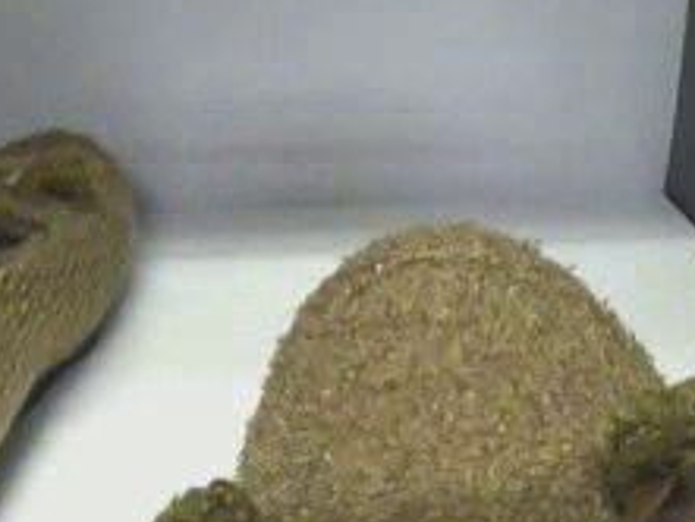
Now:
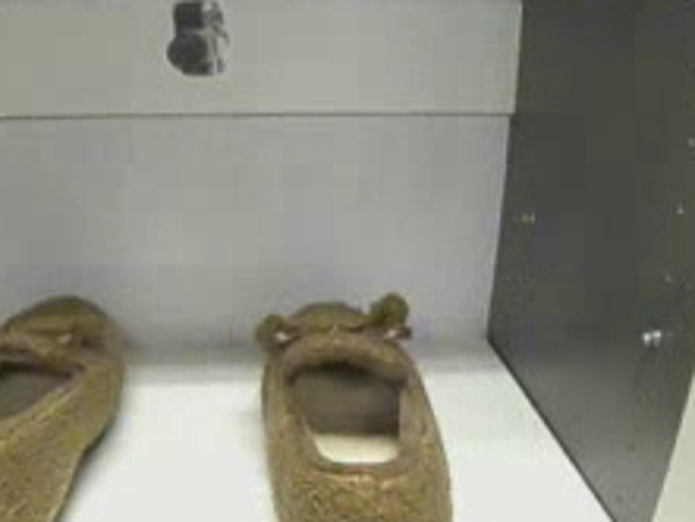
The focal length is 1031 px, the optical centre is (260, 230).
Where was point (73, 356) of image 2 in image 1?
[25, 209]
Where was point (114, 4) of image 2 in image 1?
out of view
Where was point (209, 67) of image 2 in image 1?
out of view
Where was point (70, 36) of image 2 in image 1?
out of view
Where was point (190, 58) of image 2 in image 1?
out of view
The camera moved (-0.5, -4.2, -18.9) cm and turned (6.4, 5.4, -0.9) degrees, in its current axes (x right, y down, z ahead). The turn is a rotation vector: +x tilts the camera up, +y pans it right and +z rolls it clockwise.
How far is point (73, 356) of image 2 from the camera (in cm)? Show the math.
Match in image 1: (25, 209)
Lens distortion: too large to triangulate
Estimated depth: about 47.0 cm
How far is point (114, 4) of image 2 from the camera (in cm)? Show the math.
Match in image 1: out of view, so can't triangulate
Estimated depth: about 54.5 cm
